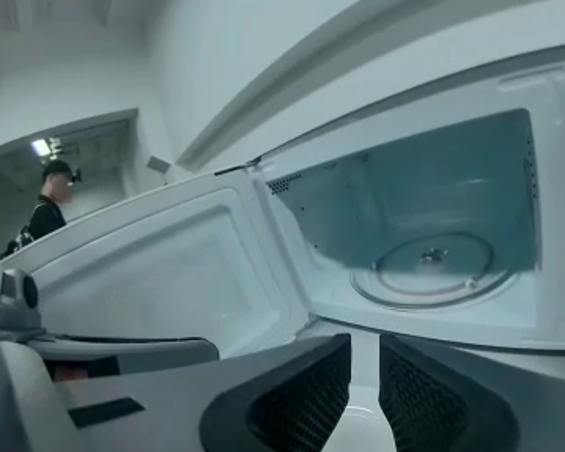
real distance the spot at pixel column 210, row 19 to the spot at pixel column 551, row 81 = 69.4 inches
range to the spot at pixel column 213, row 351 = 6.3 inches
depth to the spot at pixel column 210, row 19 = 48.3 inches
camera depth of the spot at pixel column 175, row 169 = 94.2 inches
